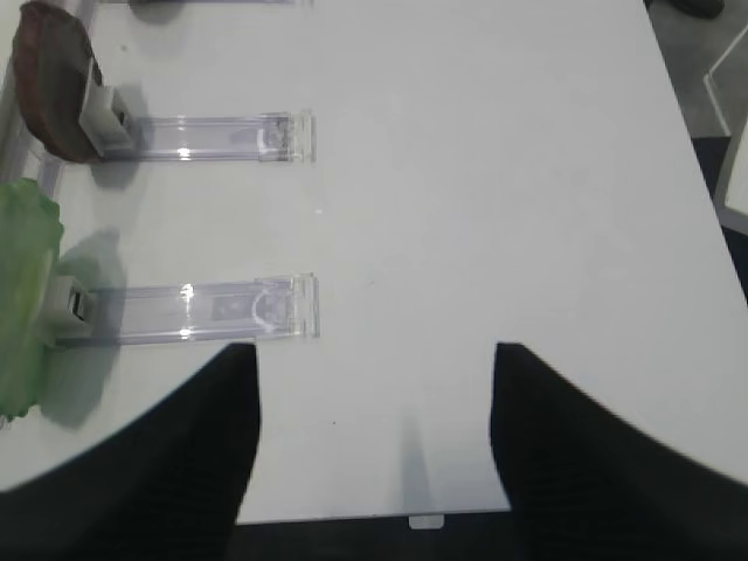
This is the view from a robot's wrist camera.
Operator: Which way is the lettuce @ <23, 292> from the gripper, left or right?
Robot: left
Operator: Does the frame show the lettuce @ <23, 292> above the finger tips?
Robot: yep
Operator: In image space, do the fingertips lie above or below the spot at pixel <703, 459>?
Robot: above
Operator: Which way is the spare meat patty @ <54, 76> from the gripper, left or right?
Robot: left
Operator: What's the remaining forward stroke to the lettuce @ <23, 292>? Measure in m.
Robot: 0.152 m
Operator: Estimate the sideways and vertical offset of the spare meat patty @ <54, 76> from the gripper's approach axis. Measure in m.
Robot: 0.176 m to the left, then 0.047 m up
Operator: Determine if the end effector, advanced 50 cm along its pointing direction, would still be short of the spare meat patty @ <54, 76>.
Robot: nope
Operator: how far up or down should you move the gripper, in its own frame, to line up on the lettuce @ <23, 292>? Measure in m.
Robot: 0.049 m down
